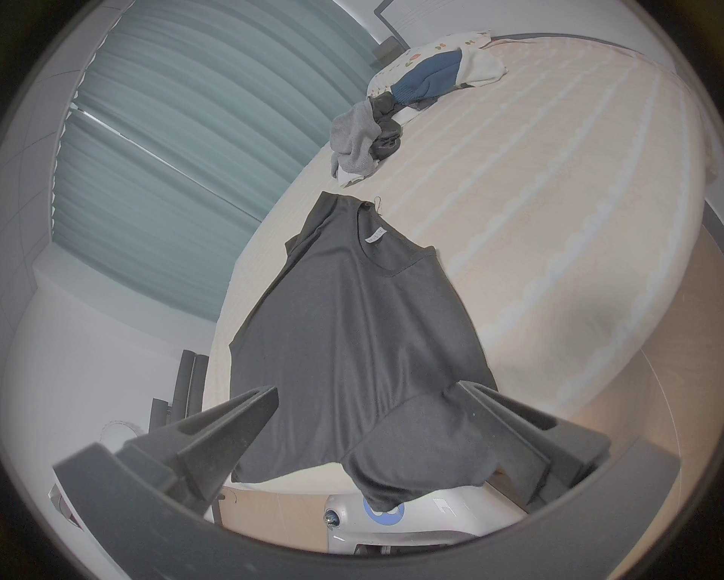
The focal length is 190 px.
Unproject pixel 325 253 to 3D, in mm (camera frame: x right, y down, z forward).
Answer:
(-68, -71, 363)

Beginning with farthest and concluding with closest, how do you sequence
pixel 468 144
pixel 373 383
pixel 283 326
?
pixel 283 326
pixel 468 144
pixel 373 383

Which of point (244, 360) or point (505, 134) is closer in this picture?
point (505, 134)

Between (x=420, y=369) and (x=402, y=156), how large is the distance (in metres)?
0.387

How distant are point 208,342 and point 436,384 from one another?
111.04 inches

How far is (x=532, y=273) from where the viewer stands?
13.2 centimetres

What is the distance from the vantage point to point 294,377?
0.282m

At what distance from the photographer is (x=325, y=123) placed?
3.796 ft

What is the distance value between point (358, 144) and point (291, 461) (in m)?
0.574

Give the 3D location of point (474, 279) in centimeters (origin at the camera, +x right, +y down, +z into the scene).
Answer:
(10.7, -1.0, 16.9)

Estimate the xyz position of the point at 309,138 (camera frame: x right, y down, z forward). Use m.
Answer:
(-0.391, -1.135, 1.204)

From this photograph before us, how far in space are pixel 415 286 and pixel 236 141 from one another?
167.7cm

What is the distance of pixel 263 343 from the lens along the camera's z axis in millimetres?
401

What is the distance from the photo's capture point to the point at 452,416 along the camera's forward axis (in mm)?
130

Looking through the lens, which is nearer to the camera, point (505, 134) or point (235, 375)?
point (505, 134)

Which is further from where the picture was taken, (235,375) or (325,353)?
(235,375)

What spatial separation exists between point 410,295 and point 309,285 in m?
0.213

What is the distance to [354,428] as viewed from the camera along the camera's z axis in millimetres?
179

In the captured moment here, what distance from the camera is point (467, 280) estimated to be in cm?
17.4

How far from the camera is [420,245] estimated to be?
22.9 centimetres

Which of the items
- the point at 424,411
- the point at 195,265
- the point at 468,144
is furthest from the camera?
the point at 195,265

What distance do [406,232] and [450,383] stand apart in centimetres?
19.1

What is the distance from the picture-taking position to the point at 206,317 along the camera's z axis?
212.1cm
